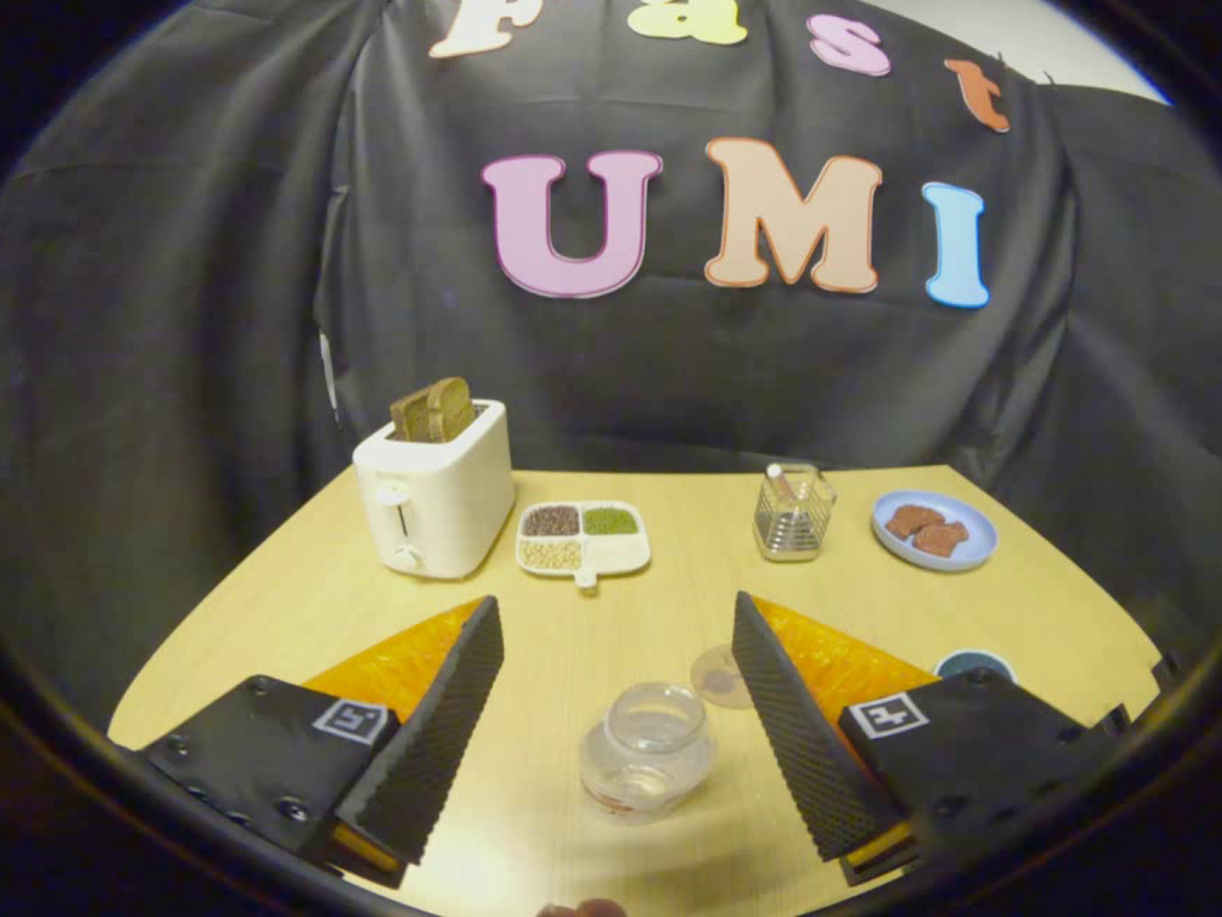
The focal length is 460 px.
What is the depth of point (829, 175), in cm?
67.3
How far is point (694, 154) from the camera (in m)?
0.652
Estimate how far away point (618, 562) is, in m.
0.503
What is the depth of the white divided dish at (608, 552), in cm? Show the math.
True size ≈ 16.1 cm
Edges: (514, 545), (649, 545)
Apparent size = 649 − 514 = 135 px
Depth = focal length × true size / apparent size = 460 × 16.1 / 135 = 54.9 cm
